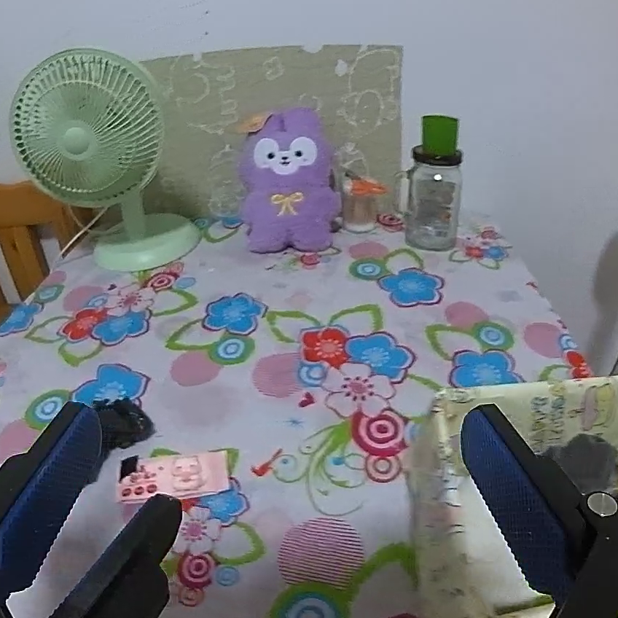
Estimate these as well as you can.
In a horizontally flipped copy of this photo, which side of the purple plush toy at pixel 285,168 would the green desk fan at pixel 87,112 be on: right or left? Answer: right
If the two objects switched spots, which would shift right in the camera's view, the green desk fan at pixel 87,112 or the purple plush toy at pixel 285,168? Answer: the green desk fan
